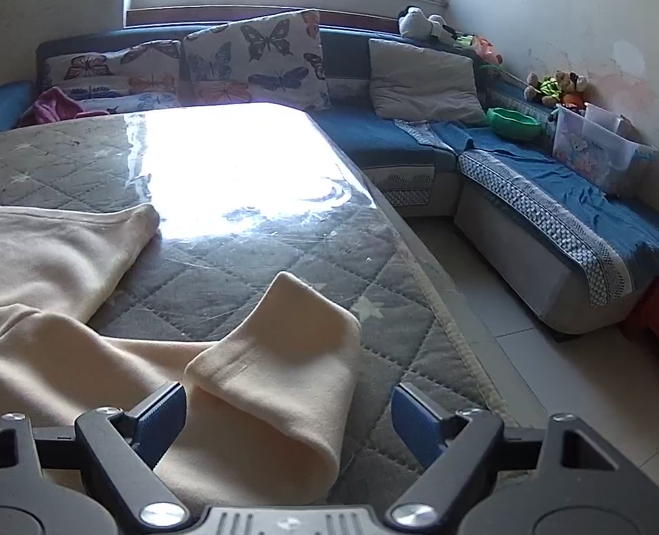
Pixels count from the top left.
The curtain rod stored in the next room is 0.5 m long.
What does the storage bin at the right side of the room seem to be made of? It seems to be made of clear plastic.
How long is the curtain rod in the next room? 0.5 m
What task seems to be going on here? Someone seems to be folding or arranging a cream-coloured piece of clothing on a table.
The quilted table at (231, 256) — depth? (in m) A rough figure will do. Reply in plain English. Depth: 0.3 m.
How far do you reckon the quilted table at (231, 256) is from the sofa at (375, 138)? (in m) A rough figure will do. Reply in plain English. 1.4 m or so.
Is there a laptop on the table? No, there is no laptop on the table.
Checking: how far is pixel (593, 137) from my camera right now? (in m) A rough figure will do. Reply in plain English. It's about 1.5 m away.
